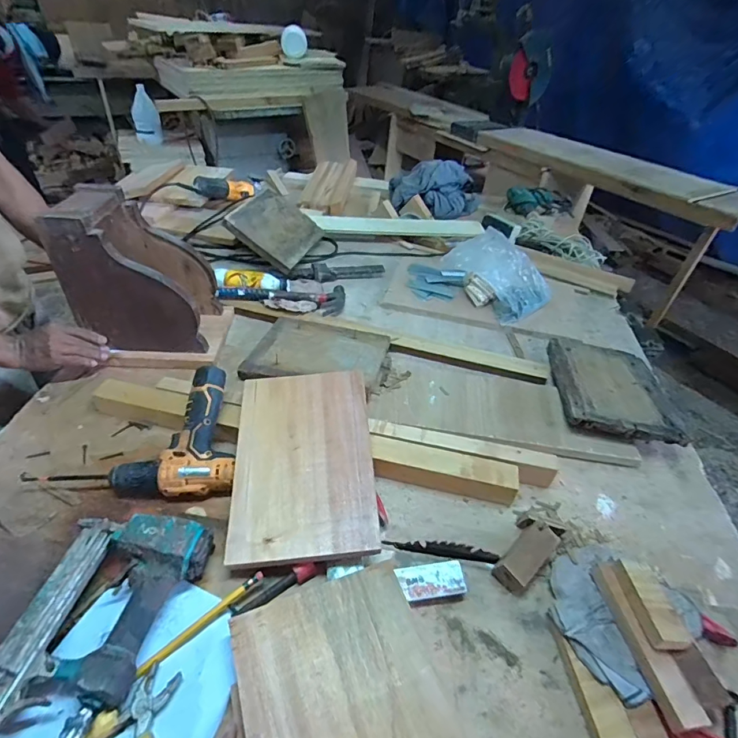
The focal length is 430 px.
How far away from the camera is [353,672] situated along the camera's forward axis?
46.6 centimetres

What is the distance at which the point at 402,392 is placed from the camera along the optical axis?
83.7cm

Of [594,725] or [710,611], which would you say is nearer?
[594,725]

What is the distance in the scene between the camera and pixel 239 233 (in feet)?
3.598

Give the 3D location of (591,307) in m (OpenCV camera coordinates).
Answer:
(0.587, -0.162, 1.142)

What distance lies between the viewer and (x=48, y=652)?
18.37 inches

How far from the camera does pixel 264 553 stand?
56.2cm

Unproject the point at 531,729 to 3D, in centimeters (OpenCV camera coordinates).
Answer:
(18.0, 39.8, 47.7)

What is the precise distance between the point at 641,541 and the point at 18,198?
1.338 metres

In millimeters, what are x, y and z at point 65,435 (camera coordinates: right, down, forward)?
(-512, 112, 727)

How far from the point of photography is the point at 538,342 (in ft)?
3.280

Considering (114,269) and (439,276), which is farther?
(439,276)

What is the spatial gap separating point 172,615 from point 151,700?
0.286 ft

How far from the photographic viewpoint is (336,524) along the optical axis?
583mm

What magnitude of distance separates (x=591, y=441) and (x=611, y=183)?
5.775 feet

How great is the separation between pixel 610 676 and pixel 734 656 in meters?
0.180

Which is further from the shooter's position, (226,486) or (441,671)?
(226,486)

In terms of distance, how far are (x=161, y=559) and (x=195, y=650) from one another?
0.113 m

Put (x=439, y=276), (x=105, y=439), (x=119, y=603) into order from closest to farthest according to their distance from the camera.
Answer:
(x=119, y=603) → (x=105, y=439) → (x=439, y=276)

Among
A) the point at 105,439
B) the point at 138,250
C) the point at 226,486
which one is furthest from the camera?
the point at 138,250

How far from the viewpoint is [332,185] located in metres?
1.643

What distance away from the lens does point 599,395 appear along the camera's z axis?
0.808m

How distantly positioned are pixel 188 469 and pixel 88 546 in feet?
0.491
